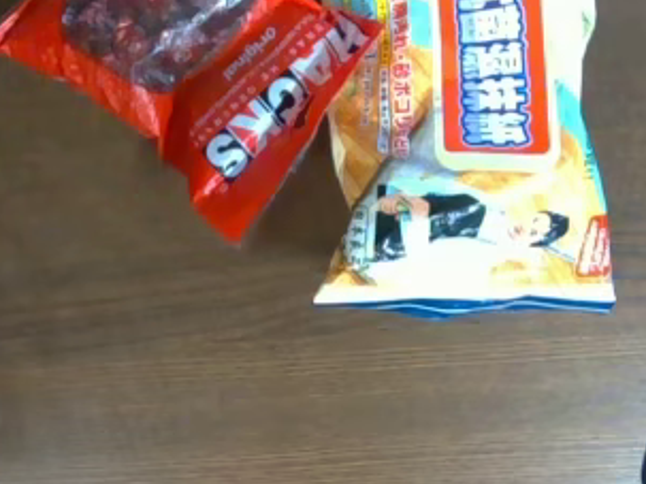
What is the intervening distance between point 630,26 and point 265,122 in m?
0.182

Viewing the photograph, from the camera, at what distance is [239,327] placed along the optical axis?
337 mm

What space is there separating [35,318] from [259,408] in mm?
118

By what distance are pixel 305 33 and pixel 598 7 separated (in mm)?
144

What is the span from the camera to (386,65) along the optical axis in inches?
11.75

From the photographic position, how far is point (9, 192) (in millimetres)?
333

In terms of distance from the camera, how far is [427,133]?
288mm

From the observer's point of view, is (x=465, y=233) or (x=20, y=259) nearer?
(x=465, y=233)

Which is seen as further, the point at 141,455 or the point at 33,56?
the point at 141,455

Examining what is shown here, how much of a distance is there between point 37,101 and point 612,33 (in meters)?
0.279

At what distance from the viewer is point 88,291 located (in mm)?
336

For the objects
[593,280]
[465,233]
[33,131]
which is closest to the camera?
[465,233]

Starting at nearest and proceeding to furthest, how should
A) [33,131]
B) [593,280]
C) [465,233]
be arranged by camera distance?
1. [465,233]
2. [593,280]
3. [33,131]

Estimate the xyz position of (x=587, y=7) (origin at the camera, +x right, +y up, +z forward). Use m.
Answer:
(0.114, 0.101, 0.294)

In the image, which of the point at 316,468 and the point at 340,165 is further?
the point at 316,468

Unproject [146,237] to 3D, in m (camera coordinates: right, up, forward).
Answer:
(-0.086, 0.002, 0.334)

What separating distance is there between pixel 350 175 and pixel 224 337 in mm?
103

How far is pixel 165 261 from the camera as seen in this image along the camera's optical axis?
0.335m

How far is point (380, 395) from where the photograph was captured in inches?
13.32

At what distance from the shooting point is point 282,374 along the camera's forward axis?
1.109 feet

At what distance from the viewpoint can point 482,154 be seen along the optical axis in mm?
281

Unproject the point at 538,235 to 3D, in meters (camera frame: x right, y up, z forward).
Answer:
(0.090, 0.003, 0.292)

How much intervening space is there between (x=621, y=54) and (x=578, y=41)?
0.057m
